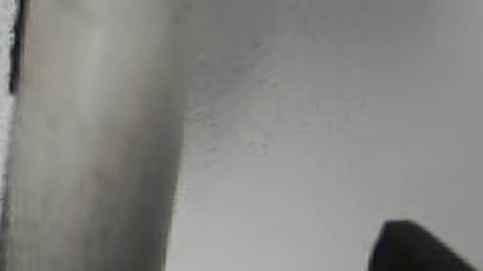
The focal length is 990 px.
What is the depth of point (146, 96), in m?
0.100
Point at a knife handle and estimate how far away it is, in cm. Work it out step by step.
Position in the image: (89, 122)
Opposite edges: (13, 107), (182, 130)
Size in the image = √((182 - 13)² + (130 - 107)²) = 171 px
Real size ≈ 1.8 cm
Depth = focal length × real size / size in the image = 990 × 1.8 / 171 = 10.4 cm
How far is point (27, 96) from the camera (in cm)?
10.2
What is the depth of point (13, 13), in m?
0.249
